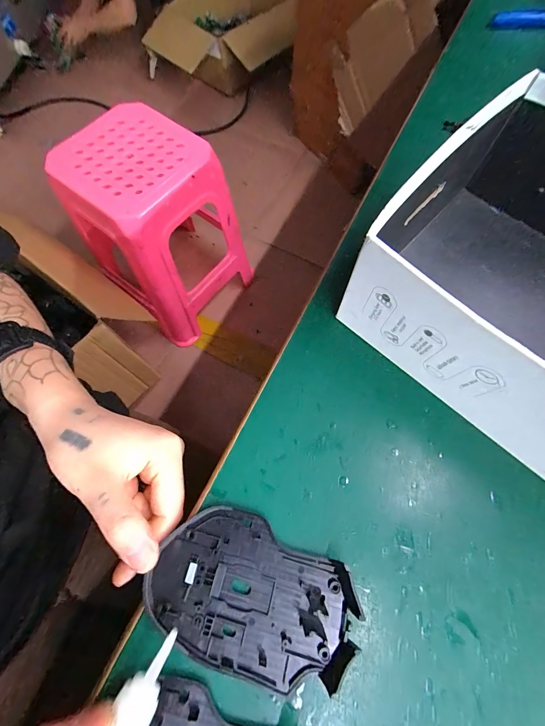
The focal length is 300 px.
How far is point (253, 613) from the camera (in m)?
0.16
